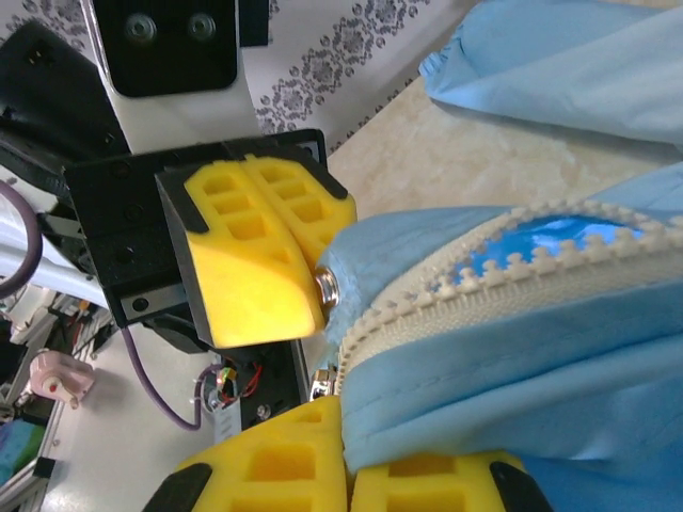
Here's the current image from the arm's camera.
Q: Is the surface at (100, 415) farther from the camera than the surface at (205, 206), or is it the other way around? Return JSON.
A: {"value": "surface at (100, 415)"}
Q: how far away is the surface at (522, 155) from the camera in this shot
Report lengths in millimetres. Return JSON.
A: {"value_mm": 376}
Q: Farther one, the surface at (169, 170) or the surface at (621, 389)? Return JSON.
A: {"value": "surface at (169, 170)"}
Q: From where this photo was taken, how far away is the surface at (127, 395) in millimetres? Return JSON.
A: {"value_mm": 627}
